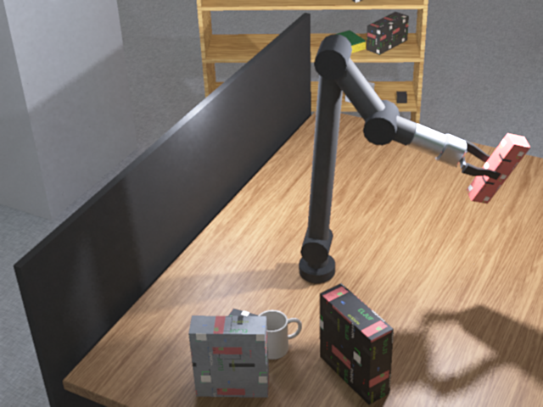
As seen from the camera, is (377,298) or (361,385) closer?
(361,385)

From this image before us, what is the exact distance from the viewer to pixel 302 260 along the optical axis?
2286 mm

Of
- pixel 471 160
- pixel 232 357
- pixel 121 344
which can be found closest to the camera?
pixel 232 357

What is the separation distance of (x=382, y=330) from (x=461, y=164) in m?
0.411

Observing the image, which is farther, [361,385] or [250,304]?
[250,304]

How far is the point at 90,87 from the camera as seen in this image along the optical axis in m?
3.579

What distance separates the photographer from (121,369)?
2.048 meters

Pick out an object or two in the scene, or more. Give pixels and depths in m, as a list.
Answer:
- mug (278,332): 2.013 m

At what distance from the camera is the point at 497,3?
5130mm

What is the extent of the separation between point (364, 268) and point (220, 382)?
1.807 ft

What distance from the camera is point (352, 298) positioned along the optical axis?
192.8 centimetres

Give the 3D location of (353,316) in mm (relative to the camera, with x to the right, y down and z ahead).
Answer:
(171, 237, 1881)

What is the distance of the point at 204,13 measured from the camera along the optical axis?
10.621ft

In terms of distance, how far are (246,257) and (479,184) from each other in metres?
0.658

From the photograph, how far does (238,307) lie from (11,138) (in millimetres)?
1590

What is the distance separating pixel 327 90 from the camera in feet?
6.421

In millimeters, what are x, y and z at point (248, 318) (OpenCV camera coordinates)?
(-49, 242, 1893)

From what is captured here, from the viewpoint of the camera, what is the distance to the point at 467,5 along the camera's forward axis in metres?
5.126
